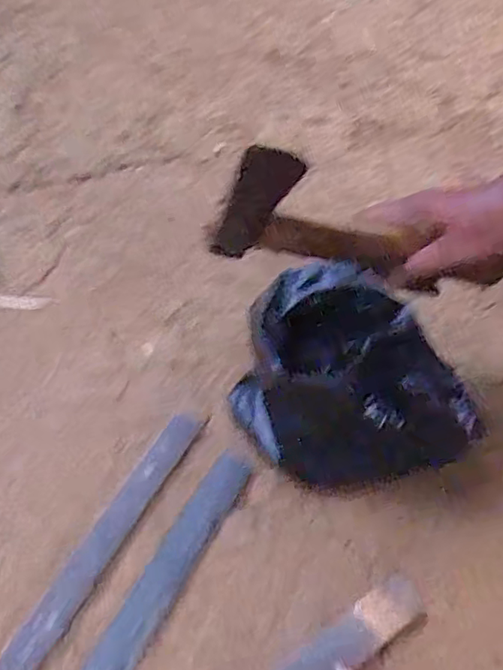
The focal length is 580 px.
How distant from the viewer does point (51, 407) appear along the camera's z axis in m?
0.54

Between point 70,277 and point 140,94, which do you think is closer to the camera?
point 70,277

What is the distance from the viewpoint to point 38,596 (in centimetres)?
44.1

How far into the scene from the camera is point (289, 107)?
2.788 ft

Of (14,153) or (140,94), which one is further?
(140,94)

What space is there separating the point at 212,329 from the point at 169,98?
0.43m

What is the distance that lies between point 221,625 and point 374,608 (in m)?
0.12

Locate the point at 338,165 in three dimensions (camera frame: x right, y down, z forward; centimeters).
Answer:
(11.8, -23.1, 79.3)

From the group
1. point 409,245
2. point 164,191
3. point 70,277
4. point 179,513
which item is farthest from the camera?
point 164,191

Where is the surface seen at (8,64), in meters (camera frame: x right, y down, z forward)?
(-0.346, -0.386, 0.813)

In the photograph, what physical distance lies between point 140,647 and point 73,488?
0.14 metres

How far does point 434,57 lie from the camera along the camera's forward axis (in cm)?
98.2

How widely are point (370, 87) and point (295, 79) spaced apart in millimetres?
119

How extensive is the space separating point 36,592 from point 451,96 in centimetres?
86.6

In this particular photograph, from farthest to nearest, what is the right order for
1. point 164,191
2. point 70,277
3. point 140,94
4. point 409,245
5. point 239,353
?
1. point 140,94
2. point 164,191
3. point 70,277
4. point 239,353
5. point 409,245

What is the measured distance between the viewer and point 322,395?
0.52 m

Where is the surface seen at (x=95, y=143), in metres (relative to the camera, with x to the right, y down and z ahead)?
(-0.216, -0.265, 0.796)

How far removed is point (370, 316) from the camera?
515 mm

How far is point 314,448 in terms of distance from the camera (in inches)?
20.29

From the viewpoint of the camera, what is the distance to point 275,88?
0.87m

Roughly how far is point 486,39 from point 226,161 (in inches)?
23.05

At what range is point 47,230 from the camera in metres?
0.67

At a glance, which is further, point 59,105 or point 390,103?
point 390,103
